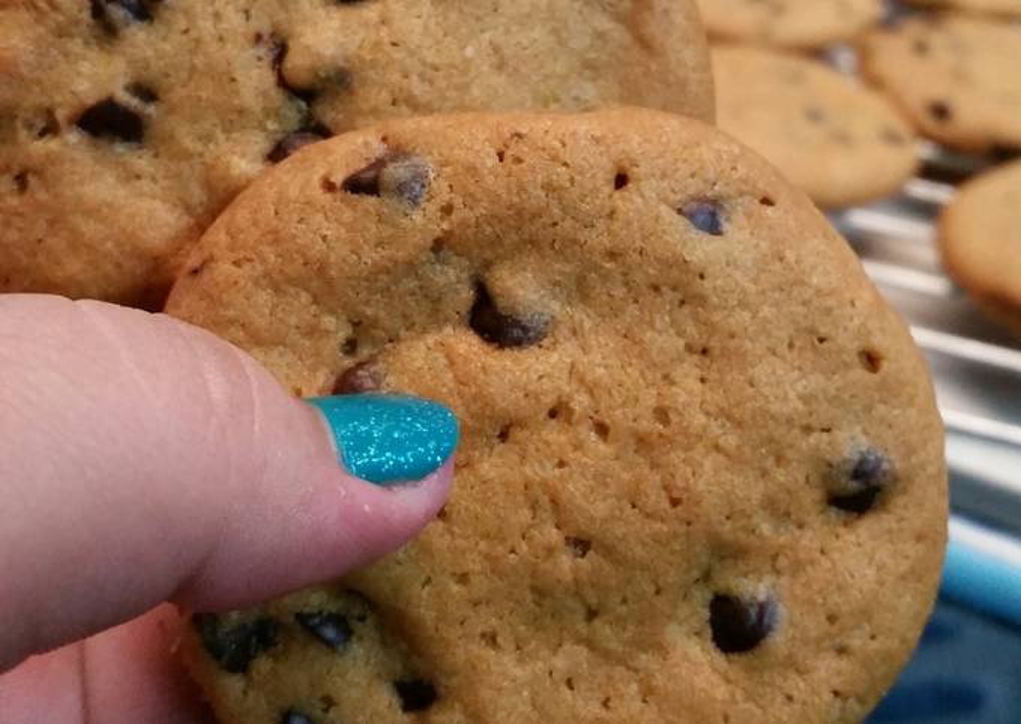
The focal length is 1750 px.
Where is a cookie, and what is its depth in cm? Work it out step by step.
Position in the image: (813, 125)
Edge pixels: (713, 65), (906, 179)
Span in the image = sqrt((906 - 713)^2 + (179 - 65)^2) = 224 px
Real span ≈ 5.2 cm
Depth = focal length * real span / span in the image = 1750 * 5.2 / 224 = 40.6 cm
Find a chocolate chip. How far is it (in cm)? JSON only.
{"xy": [234, 640], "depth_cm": 20.3}
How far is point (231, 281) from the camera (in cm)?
20.6
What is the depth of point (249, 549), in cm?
18.7
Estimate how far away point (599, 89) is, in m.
0.227
